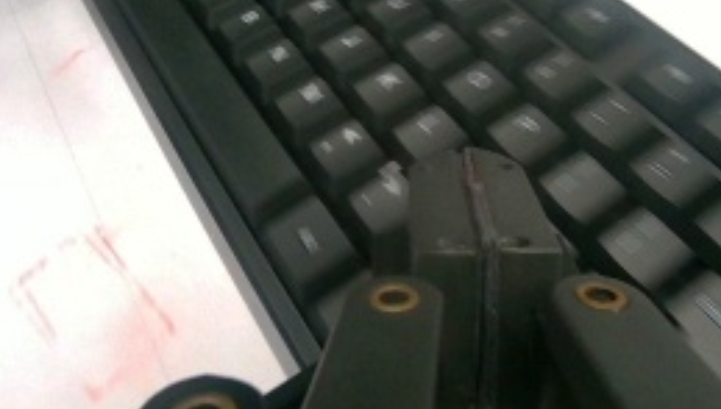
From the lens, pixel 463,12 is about 0.166 m away.
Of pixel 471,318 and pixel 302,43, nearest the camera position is pixel 471,318.
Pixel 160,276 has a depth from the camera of 0.161 m.
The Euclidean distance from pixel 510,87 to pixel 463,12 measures 0.030 m.
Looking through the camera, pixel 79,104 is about 0.197 m away.
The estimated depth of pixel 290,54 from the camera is 0.168 m.
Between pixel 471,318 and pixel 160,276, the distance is 0.105 m.
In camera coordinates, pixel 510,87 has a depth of 0.150 m.
